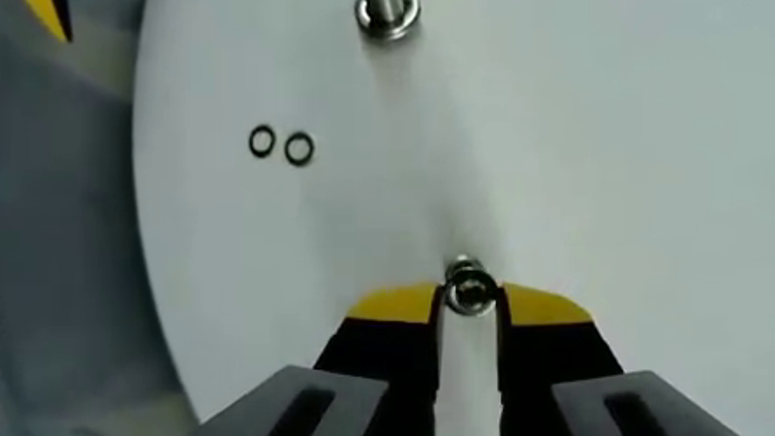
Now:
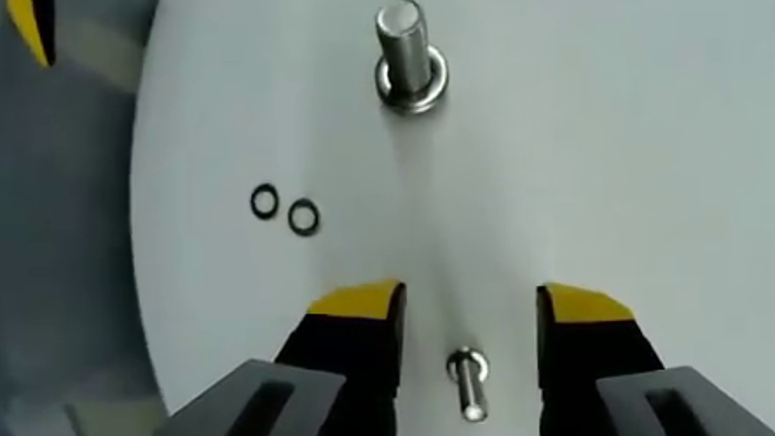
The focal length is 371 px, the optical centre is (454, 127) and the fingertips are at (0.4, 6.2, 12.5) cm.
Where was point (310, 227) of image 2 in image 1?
[305, 157]
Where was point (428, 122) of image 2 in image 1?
[405, 49]
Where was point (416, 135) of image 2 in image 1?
[394, 60]
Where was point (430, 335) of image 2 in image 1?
[427, 251]
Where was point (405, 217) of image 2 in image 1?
[391, 140]
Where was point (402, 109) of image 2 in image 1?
[380, 38]
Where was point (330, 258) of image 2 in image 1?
[325, 189]
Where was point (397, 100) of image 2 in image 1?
[375, 30]
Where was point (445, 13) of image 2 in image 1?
out of view
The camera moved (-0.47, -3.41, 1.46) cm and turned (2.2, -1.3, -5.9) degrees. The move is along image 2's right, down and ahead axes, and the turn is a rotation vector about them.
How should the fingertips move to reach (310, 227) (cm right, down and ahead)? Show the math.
In image 1: (305, 157)
Lens distortion: too large to triangulate
Depth ≈ 17.0 cm
Right of the camera ≈ -7.1 cm
Down from the camera ≈ 5.0 cm
From the fingertips = (right, down, depth) - fingertips = (-7.1, 5.0, 17.0) - (0.4, 6.2, 12.5) = (-7.5, -1.2, 4.5) cm
Would the fingertips close on that exact spot? no
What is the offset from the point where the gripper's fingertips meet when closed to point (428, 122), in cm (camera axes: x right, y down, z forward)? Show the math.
In image 1: (405, 49)
Lens distortion: small
Corrected for the turn = (405, 49) rotated by (-2.2, 1.3, 5.9) degrees = (421, 60)
Shift in y = 60 - 122 = -62 px
Pixels from centre = 60 - 127 = -67 px
Depth = (focal length × move down - pixels from centre × move ahead) / shift = (371 × (-3.41) - (-67) × 1.46) / (-62) = (-1265.11 - (-97.82)) / (-62) = -1167.29 / (-62) = 18.8 cm
Right of the camera = (x - centre x) × depth / focal length = (428 - 454) × 18.8 / 371 = -1.3 cm
Down from the camera = (y - centre y) × depth / focal length = (122 - 127) × 18.8 / 371 = -0.3 cm
From the fingertips = (right, down, depth) - fingertips = (-1.3, -0.3, 18.8) - (0.4, 6.2, 12.5) = (-1.7, -6.5, 6.3) cm
Would the fingertips close on that exact spot? no
